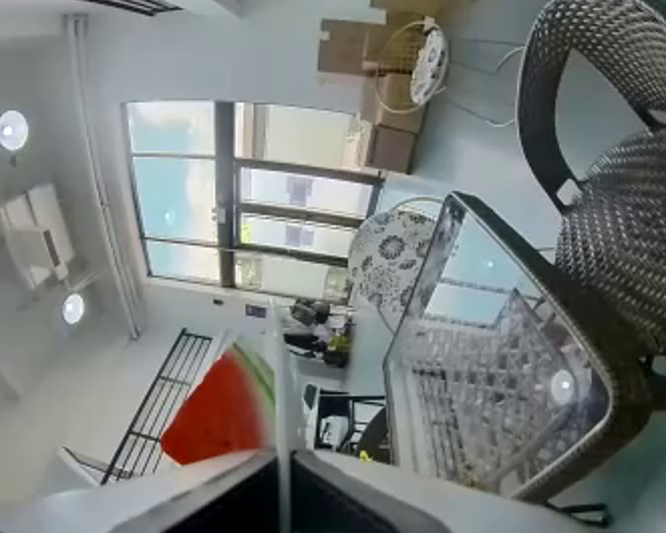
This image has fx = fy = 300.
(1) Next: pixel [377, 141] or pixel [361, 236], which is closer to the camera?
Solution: pixel [361, 236]
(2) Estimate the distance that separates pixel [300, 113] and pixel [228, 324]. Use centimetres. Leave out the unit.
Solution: 386
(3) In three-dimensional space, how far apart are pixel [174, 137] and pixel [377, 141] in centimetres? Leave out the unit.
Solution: 313
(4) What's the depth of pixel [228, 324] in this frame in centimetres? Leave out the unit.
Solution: 547
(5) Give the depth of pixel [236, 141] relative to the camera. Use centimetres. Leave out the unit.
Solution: 430
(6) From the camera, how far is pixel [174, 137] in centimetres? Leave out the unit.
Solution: 418
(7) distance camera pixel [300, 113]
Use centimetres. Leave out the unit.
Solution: 411
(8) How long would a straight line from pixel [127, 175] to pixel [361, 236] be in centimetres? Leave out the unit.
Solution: 477
